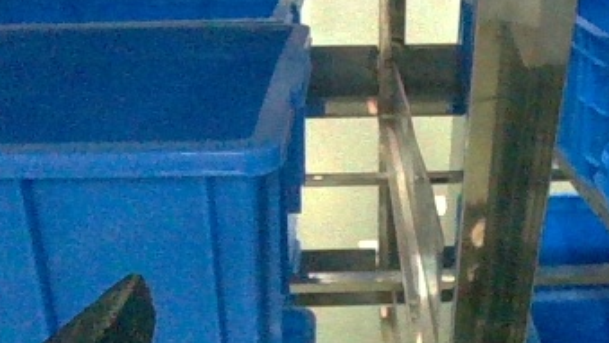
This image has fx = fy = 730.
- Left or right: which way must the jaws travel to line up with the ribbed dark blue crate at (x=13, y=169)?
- Going by the photo, left.
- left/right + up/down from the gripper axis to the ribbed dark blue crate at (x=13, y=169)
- Move the gripper 0.200 meters left and 0.137 meters down.
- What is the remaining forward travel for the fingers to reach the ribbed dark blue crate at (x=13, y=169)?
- 0.230 meters forward.
